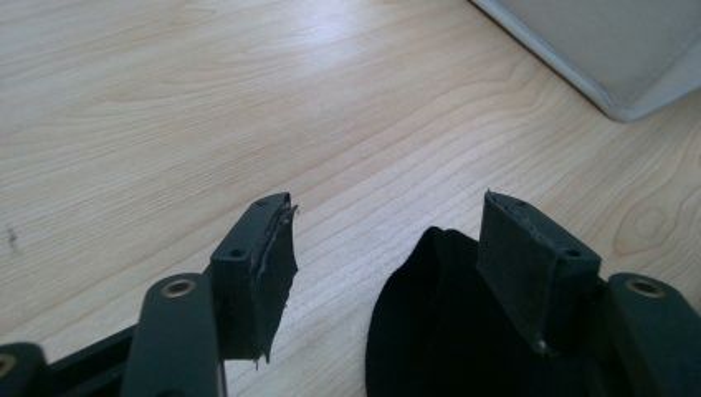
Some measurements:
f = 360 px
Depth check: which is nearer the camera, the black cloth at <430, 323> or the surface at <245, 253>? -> Looks like the surface at <245, 253>.
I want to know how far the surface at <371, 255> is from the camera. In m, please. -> The depth is 0.174 m.
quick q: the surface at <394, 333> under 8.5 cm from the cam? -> no
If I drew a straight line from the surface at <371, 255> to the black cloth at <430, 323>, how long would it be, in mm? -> 41 mm or so.
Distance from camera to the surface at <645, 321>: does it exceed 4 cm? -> yes
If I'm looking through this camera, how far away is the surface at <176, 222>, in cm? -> 17.9 cm or so.
